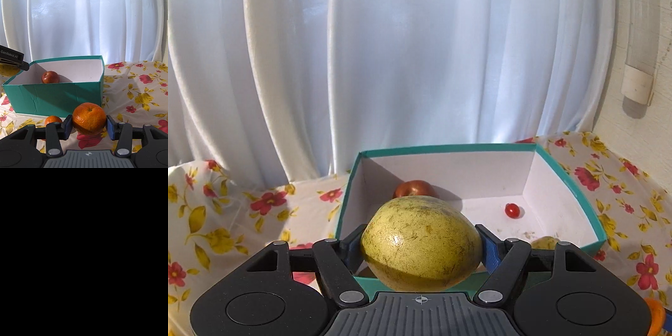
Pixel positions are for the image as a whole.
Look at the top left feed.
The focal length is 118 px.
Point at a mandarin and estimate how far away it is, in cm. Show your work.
Location: (89, 119)
Edge pixels: (72, 117), (106, 120)
Size in pixels = √((106 − 72)² + (120 − 117)²) = 34 px
Actual size ≈ 3.7 cm
Distance = focal length × actual size ÷ size in pixels = 118 × 3.7 ÷ 34 = 12.8 cm
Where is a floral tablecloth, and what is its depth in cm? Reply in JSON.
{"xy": [157, 97], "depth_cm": 35.2}
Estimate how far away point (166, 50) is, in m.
0.544
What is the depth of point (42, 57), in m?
0.546
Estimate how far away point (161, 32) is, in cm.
49.0
